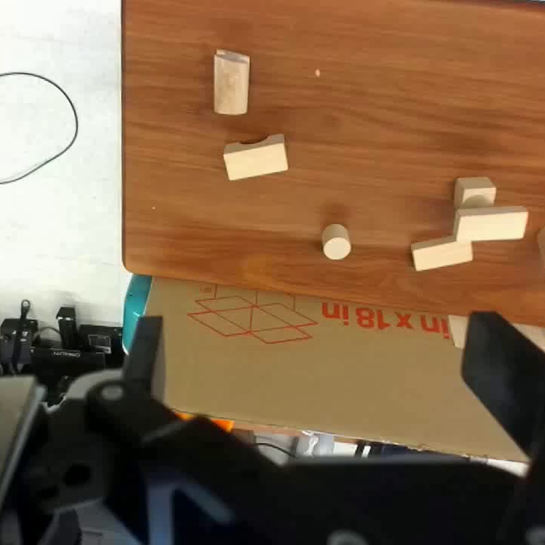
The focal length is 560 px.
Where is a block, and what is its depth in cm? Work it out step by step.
Location: (251, 160)
Edge pixels: (225, 163), (285, 151)
Size in pixels = √((285 - 225)² + (163 - 151)²) = 61 px
True size ≈ 6.2 cm
Depth = focal length × true size / size in pixels = 560 × 6.2 / 61 = 56.9 cm
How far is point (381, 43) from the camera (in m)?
0.510
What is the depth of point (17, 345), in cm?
192.1
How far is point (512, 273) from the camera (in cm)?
63.3
